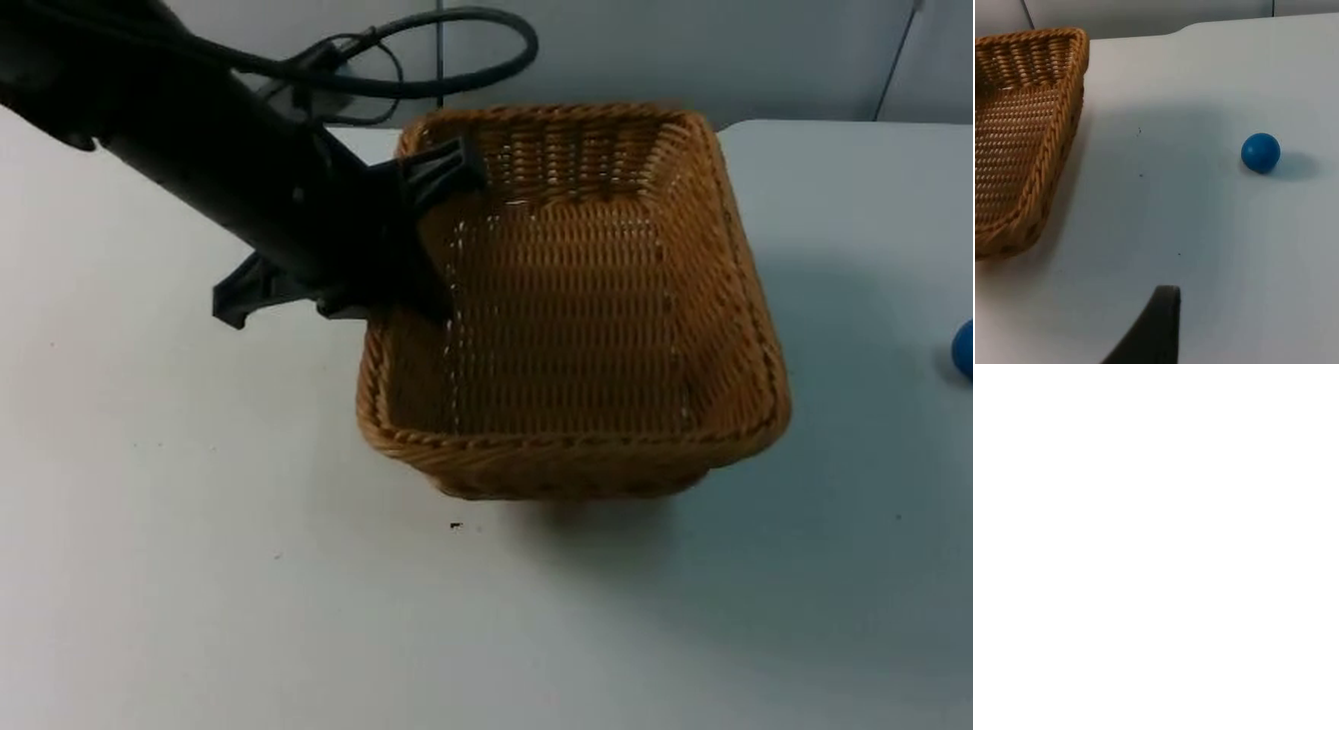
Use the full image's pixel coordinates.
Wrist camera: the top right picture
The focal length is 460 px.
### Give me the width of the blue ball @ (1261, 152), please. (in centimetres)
4.1 centimetres

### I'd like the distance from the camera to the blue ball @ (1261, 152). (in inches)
19.2 inches

